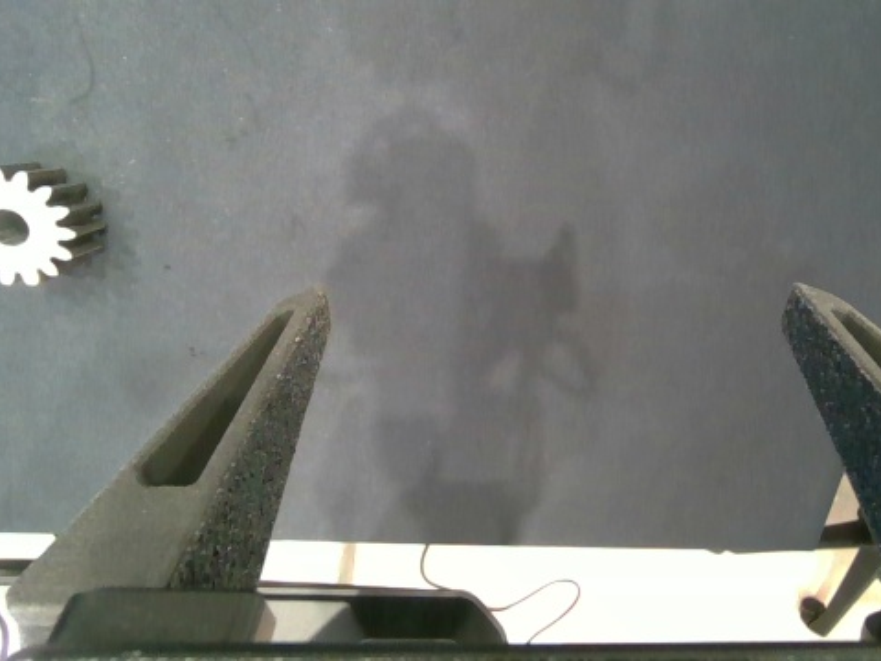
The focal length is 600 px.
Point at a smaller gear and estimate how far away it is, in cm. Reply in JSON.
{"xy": [26, 223], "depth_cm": 26.6}
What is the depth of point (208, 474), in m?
0.077
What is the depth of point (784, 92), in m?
0.314
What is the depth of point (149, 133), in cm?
27.5
